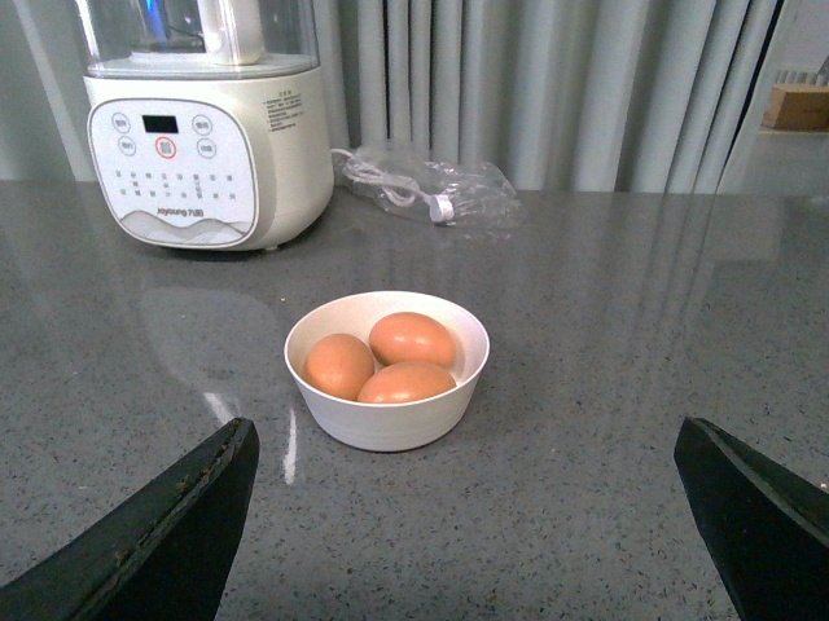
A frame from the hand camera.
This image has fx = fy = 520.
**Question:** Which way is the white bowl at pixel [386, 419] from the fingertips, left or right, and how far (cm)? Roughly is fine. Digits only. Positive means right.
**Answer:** -2

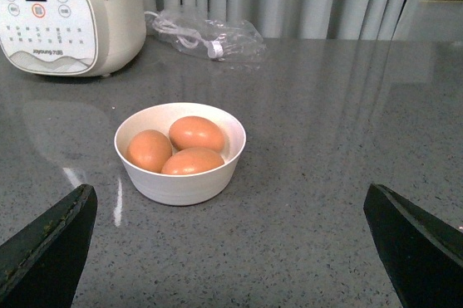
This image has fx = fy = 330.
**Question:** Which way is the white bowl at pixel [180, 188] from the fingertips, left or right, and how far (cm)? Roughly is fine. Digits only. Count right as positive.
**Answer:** -2

